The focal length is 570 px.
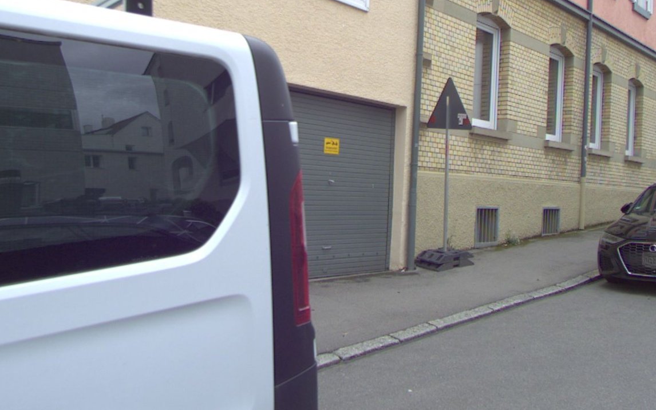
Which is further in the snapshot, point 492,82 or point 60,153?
point 492,82

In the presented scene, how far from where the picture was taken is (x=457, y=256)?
880cm

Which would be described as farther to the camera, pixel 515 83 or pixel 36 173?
pixel 515 83

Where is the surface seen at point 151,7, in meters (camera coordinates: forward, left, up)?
(1.54, 0.50, 0.54)

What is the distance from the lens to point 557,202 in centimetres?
1234

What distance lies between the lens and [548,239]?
37.2 ft

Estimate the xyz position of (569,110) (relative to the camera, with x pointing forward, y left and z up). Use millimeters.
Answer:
(12999, -5243, 2027)

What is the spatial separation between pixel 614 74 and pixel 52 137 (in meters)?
15.5

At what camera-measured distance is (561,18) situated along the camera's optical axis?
40.0ft

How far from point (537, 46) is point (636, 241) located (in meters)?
5.12

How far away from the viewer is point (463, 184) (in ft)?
31.9

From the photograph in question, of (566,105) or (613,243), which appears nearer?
(613,243)

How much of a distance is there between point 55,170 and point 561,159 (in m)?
12.6

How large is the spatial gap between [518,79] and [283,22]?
1031 centimetres

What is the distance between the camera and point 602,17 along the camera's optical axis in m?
13.3

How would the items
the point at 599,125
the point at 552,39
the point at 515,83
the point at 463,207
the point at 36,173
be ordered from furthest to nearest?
the point at 599,125, the point at 552,39, the point at 515,83, the point at 463,207, the point at 36,173

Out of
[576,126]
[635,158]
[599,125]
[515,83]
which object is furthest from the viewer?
[635,158]

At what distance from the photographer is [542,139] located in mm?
11892

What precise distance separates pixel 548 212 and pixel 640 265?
16.3 ft

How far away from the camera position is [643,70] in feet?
51.5

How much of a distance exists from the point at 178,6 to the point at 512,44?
33.9 ft

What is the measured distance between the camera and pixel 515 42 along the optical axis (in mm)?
10865

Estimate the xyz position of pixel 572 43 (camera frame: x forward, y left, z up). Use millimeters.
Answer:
(12566, -5187, 3351)
